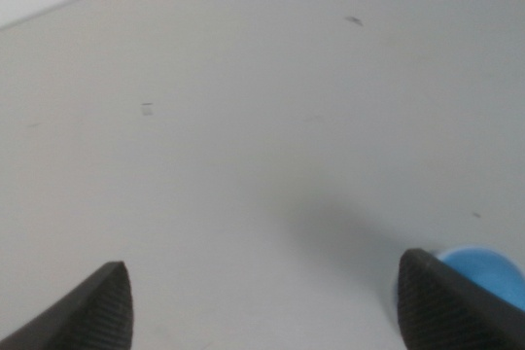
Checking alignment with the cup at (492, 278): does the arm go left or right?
Right
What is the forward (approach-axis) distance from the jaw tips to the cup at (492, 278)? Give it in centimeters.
20.2cm
